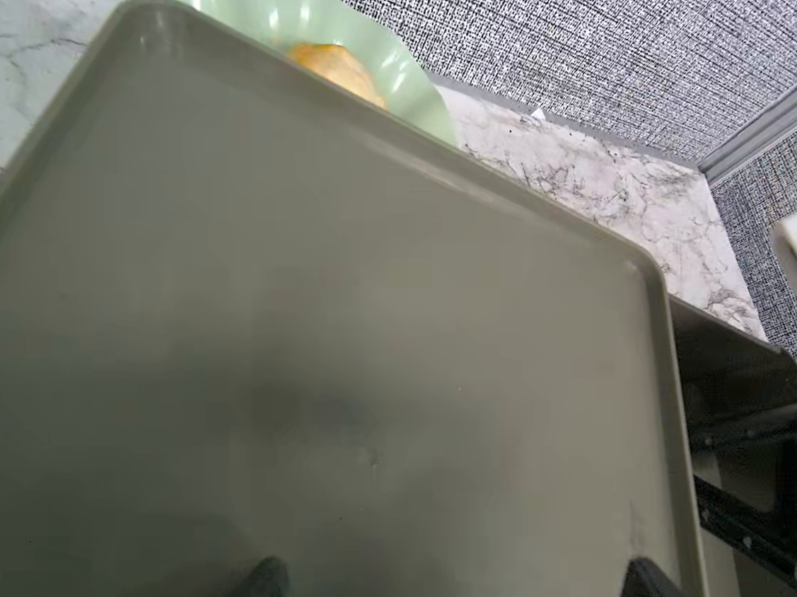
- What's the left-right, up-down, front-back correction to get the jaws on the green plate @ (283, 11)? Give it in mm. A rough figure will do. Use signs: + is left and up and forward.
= (+122, +116, +360)
